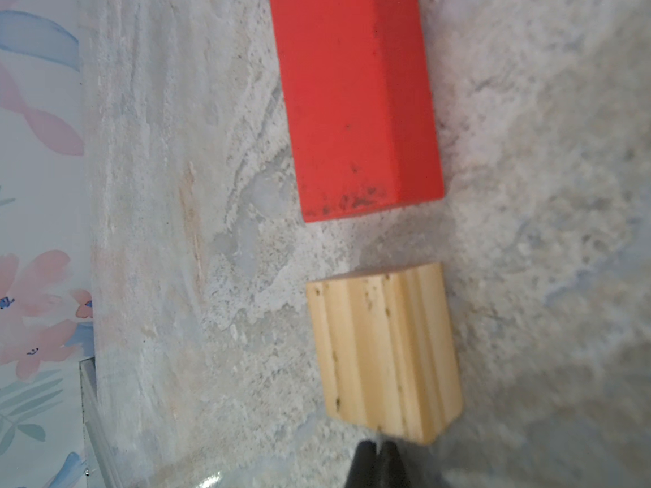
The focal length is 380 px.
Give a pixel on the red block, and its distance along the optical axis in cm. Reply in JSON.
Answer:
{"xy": [350, 53], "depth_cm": 7.0}

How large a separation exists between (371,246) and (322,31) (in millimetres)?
44

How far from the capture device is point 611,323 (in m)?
0.053

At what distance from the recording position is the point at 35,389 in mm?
466

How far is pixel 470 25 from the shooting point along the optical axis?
66 mm

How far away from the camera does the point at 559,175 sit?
0.057 metres

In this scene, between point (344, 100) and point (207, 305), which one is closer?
point (344, 100)

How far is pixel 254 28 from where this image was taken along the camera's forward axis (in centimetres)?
12.0

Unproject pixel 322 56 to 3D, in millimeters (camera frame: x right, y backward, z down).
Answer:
(0, -76, -34)

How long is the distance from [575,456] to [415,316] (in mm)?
35

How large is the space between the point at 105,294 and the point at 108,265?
3.3 centimetres

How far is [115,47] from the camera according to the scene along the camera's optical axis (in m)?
0.227

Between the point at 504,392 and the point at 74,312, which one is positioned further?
the point at 74,312

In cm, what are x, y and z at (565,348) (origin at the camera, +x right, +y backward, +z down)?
(4.1, -5.9, 1.7)

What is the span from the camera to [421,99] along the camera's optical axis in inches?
2.72

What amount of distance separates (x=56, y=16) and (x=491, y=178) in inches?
15.43

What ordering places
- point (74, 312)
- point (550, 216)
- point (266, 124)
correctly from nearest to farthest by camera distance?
point (550, 216) < point (266, 124) < point (74, 312)

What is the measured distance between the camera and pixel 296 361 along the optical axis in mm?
125
